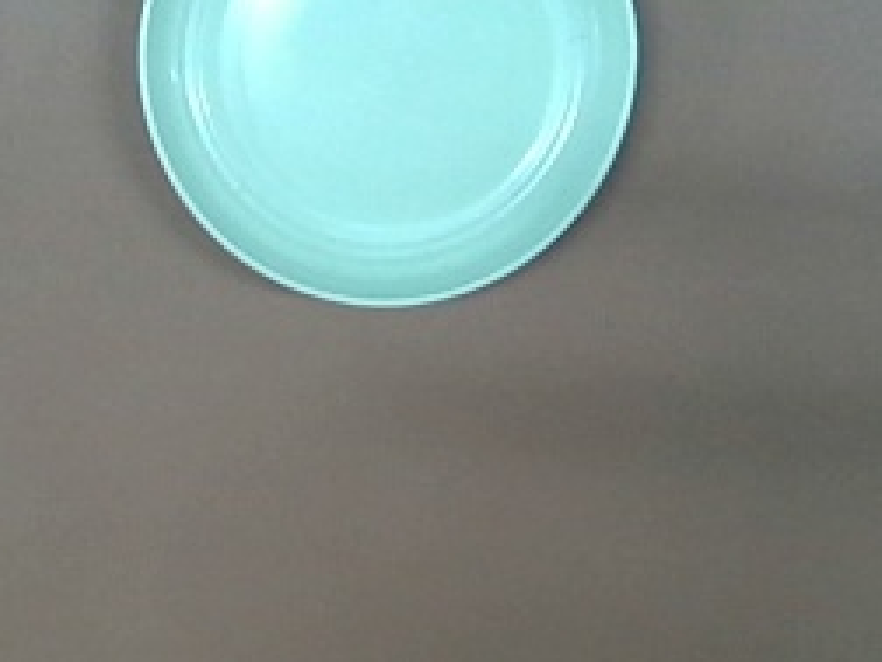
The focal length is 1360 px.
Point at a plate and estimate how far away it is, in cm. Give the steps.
Location: (386, 47)
Endpoints: (138, 56), (638, 56)
Size in pixels = 638 - 138 = 500 px
Physical size ≈ 19.9 cm
Depth = focal length · physical size / size in pixels = 1360 · 19.9 / 500 = 54.1 cm
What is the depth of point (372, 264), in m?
0.570
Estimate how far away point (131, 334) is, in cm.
59.3
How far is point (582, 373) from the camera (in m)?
0.589
